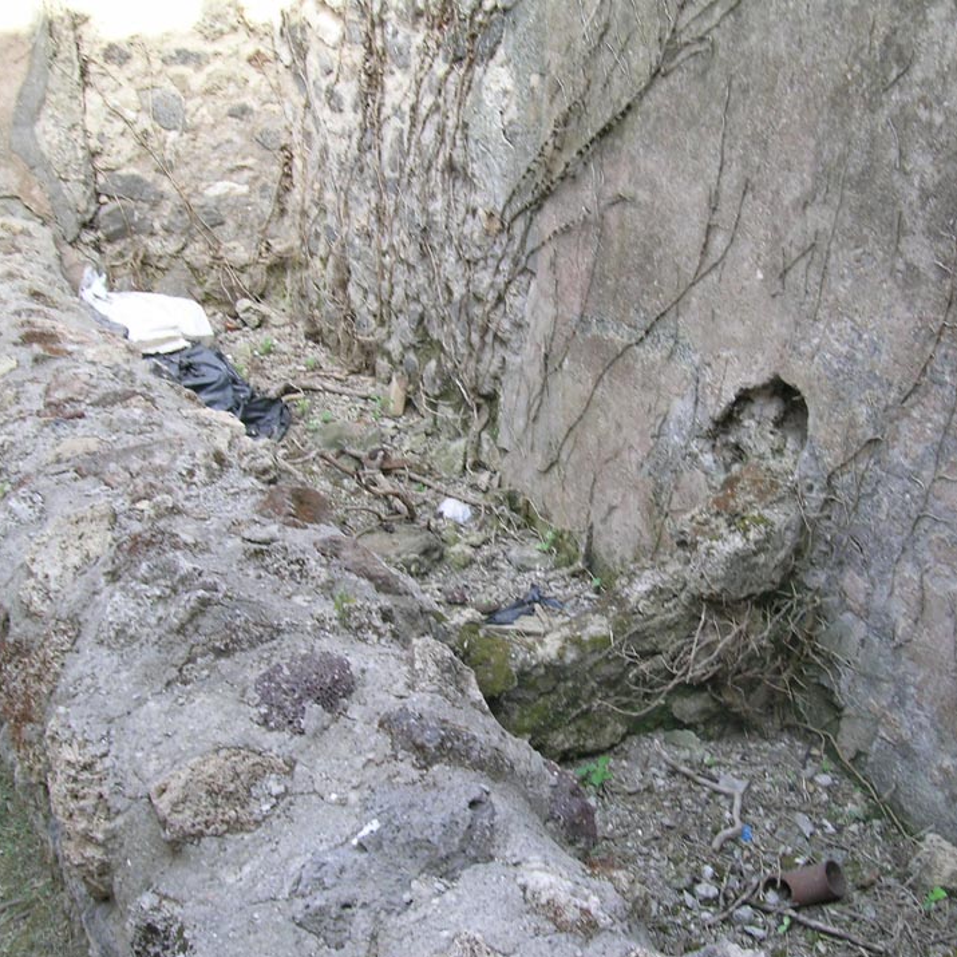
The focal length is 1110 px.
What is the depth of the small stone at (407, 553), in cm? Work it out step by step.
Endpoints: (363, 532), (434, 567)
Physical size ≈ 22.7 cm
Size in the image = √((434 − 363)² + (567 − 532)²) = 79 px
Depth = focal length × physical size / size in the image = 1110 × 22.7 / 79 = 318.9 cm
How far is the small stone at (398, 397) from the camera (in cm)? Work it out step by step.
Endpoints: (399, 373), (396, 417)
Physical size ≈ 18.3 cm
Size in the image = √((399 − 396)² + (417 − 373)²) = 44 px
Depth = focal length × physical size / size in the image = 1110 × 18.3 / 44 = 461.7 cm
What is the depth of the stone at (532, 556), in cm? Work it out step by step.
Endpoints: (506, 558), (552, 558)
Physical size ≈ 13.3 cm
Size in the image = 552 − 506 = 46 px
Depth = focal length × physical size / size in the image = 1110 × 13.3 / 46 = 320.9 cm
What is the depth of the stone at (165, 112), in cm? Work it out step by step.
Endpoints: (167, 88), (168, 131)
Physical size ≈ 22.3 cm
Size in the image = √((168 − 167)² + (131 − 88)²) = 43 px
Depth = focal length × physical size / size in the image = 1110 × 22.3 / 43 = 575.7 cm
